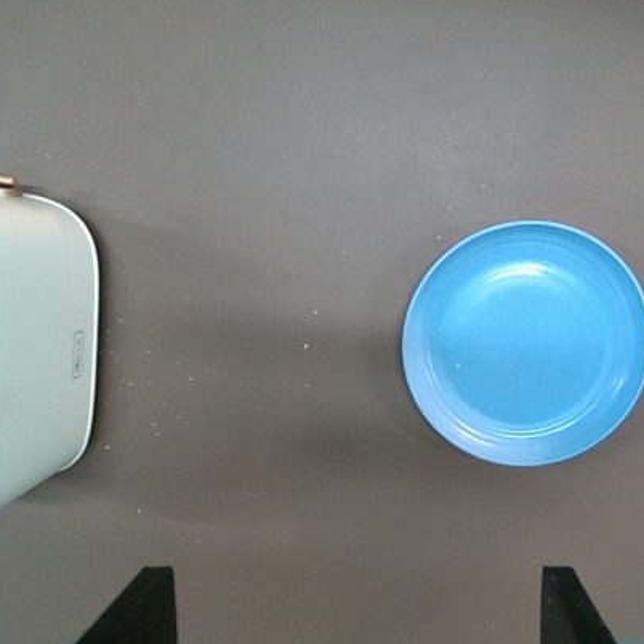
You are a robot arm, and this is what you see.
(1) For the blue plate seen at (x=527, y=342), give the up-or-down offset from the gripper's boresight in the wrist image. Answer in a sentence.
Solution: The blue plate seen at (x=527, y=342) is 3.4 cm up.
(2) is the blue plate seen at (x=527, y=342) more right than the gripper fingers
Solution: yes
